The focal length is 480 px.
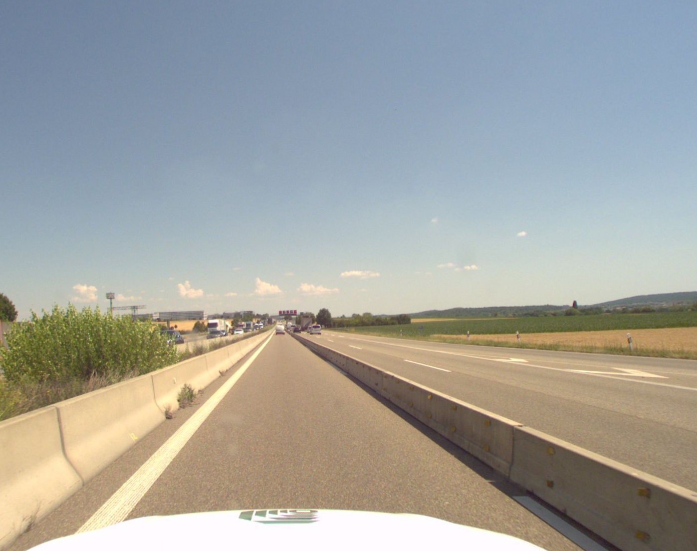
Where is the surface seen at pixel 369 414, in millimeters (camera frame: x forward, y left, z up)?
(8372, -309, -2404)

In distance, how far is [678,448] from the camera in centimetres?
650

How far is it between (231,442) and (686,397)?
386 inches

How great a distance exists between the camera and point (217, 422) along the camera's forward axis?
7.55 meters

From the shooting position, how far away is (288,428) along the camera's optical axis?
7.11 metres

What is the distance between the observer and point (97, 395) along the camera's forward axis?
5.28 meters

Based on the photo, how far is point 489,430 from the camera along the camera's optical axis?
5.49 meters

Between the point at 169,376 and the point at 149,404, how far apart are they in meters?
1.63

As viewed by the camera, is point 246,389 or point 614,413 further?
point 246,389

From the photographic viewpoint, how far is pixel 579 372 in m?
16.7

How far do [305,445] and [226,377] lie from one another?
9523mm

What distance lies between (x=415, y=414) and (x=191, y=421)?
3.71 m

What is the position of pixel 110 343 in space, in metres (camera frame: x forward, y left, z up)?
(8.58, 4.60, -1.27)

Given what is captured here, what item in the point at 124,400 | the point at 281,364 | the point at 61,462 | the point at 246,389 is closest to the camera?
the point at 61,462

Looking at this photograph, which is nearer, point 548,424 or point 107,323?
point 548,424

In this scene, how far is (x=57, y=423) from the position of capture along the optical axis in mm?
4150

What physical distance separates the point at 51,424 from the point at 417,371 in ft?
46.2

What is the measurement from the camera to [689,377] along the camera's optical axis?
1527 cm

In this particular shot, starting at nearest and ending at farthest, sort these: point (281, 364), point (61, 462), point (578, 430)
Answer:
point (61, 462) → point (578, 430) → point (281, 364)

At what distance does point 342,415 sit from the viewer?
8211mm

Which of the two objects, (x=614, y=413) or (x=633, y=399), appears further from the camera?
(x=633, y=399)

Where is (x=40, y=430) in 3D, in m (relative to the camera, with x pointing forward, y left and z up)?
(3.84, 2.76, -1.36)

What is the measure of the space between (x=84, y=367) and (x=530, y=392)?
968cm
